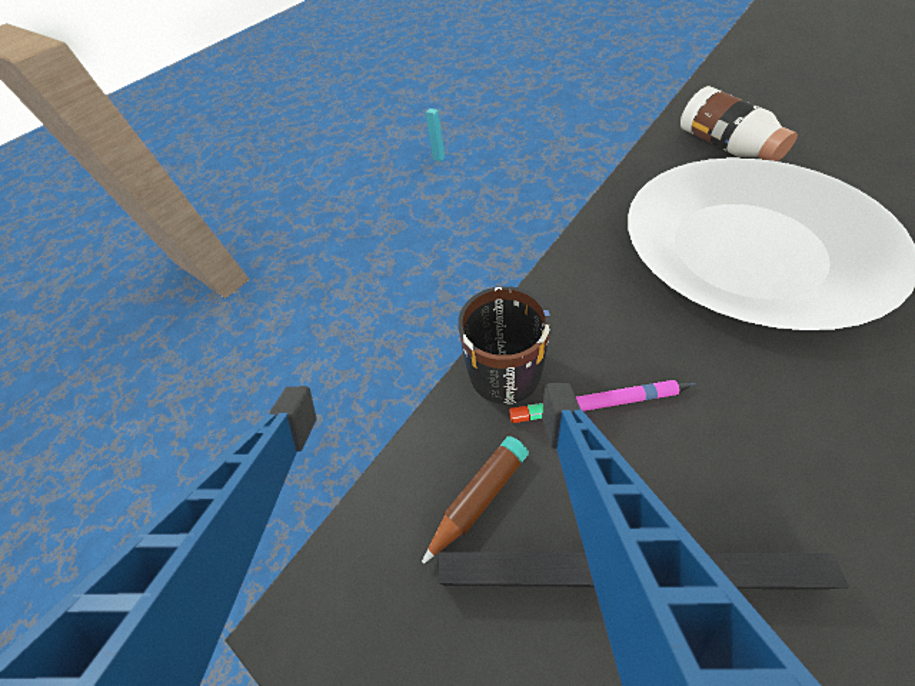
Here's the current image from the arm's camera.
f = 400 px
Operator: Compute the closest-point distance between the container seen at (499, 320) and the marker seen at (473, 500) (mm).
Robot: Approximately 28 mm.
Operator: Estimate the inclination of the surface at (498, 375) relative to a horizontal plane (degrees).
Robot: Approximately 89 degrees.
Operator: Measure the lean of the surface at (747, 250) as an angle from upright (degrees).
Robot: Approximately 90 degrees.
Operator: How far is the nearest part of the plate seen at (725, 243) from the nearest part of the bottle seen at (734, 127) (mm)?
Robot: Approximately 14 mm.
